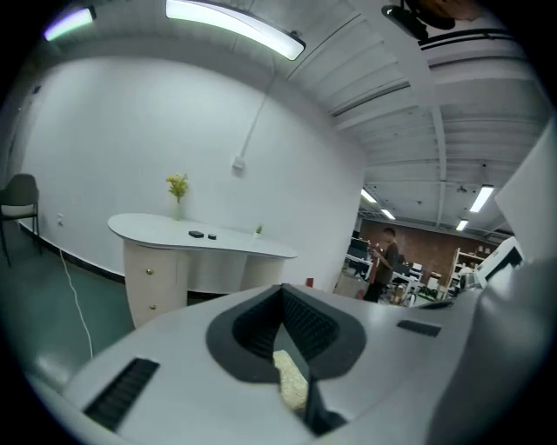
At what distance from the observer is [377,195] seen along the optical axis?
3536mm

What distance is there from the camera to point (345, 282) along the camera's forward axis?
5.570ft

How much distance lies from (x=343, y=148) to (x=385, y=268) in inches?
71.24

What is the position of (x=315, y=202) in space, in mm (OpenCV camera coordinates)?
(419, -233, 1545)

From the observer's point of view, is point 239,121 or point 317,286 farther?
point 317,286

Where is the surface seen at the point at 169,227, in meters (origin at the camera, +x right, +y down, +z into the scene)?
(-0.649, 0.030, 0.631)

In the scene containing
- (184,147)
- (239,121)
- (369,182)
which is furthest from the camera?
(369,182)

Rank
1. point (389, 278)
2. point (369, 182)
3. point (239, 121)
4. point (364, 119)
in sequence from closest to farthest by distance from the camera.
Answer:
point (239, 121) < point (364, 119) < point (389, 278) < point (369, 182)

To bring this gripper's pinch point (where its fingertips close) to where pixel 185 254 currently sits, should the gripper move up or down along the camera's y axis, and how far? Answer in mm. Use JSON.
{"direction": "down", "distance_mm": 118}

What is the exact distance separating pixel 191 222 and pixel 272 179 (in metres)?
0.822

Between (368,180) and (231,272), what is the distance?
11.790 ft

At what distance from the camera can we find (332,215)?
172.8 cm

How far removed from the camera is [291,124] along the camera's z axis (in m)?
1.232

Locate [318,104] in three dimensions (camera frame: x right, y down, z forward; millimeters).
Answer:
(486, -1537, 1338)

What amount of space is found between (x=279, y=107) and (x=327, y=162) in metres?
0.873

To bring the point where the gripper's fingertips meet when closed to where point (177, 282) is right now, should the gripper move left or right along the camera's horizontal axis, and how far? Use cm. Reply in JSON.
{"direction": "left", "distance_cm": 56.5}

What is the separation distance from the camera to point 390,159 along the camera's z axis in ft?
6.106

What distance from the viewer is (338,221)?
71.71 inches

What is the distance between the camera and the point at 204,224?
0.987 m

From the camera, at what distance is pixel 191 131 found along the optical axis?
81.9 centimetres

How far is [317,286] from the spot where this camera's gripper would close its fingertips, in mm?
2018

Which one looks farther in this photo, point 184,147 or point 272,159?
point 272,159

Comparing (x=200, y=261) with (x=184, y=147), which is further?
(x=200, y=261)

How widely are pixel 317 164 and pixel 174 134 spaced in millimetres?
1468

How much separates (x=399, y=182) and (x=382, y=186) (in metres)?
0.585

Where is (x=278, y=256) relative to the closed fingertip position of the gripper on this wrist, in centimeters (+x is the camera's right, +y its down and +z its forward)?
(-1.9, 16.7, 70.4)

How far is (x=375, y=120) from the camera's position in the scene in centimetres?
127.3
